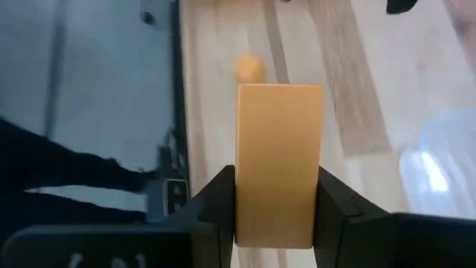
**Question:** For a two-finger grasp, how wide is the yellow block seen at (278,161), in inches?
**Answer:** That'd be about 1.2 inches.

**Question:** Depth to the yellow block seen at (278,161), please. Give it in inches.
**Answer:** Depth: 3.6 inches.

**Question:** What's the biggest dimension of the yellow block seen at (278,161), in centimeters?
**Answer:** 6.2 centimeters.

